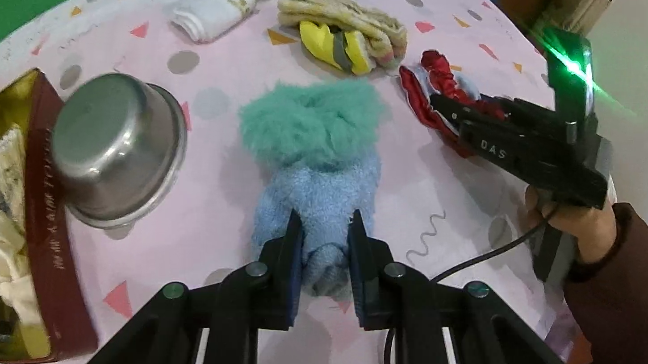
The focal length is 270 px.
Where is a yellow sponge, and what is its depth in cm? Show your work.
Pixel: (329, 45)
Endpoints: (332, 67), (340, 29)
Size in the image = sqrt((340 - 332)**2 + (67 - 29)**2) = 39 px
True size ~ 3.4 cm
Distance from the camera = focal length * true size / size in the image = 270 * 3.4 / 39 = 23.5 cm
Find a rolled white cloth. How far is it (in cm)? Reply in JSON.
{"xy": [213, 16], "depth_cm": 23.3}
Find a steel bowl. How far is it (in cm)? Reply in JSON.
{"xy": [115, 152], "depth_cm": 13.5}
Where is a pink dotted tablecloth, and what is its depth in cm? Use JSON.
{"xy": [222, 103], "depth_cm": 21.0}
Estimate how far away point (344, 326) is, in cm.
14.4
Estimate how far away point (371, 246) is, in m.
0.090
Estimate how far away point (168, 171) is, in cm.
17.0
